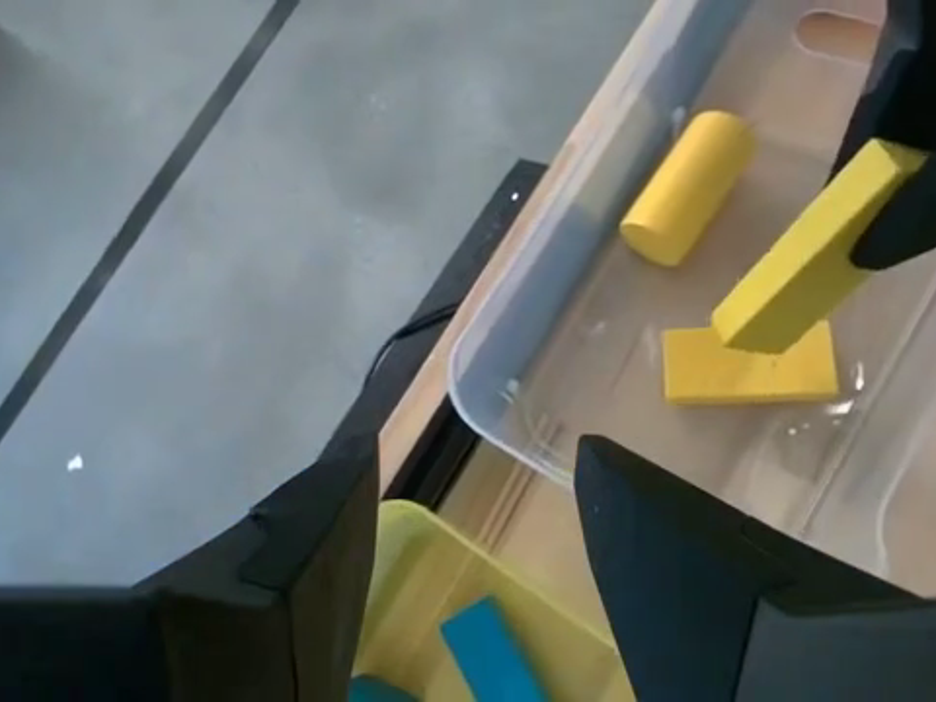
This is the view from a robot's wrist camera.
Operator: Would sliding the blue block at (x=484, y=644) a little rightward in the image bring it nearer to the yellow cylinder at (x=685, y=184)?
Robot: Yes.
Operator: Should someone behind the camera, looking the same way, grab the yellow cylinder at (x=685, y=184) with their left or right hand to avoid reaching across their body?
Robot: Right.
